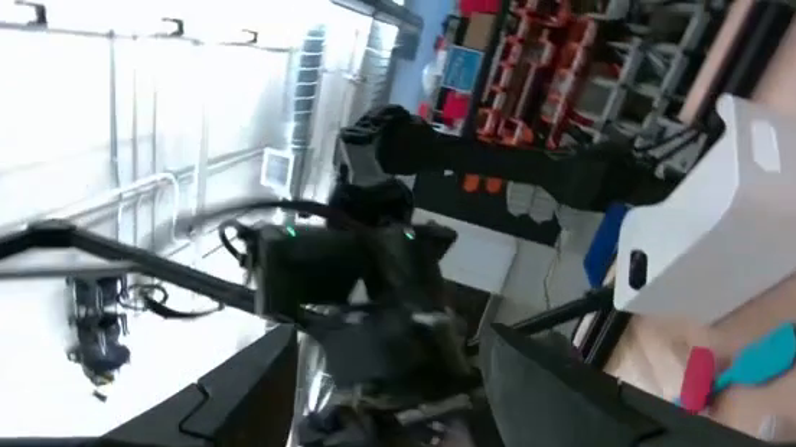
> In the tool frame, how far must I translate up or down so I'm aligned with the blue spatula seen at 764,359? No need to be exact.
6 inches down
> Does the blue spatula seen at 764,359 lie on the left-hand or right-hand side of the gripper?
Right
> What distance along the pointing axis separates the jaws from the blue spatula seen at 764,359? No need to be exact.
~9 inches
